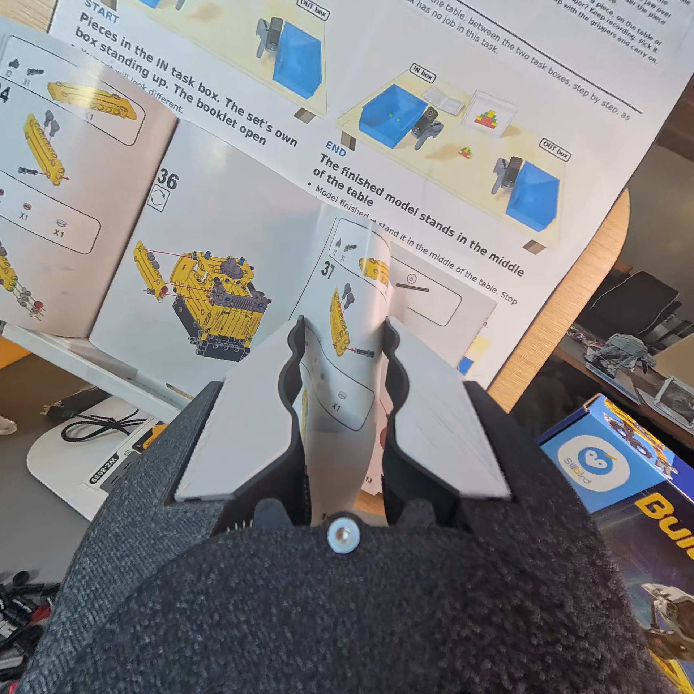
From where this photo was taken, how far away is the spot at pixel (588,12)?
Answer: about 5.4 inches
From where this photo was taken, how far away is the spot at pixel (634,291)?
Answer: about 88.6 inches
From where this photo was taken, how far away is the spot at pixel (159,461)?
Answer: about 2.7 inches
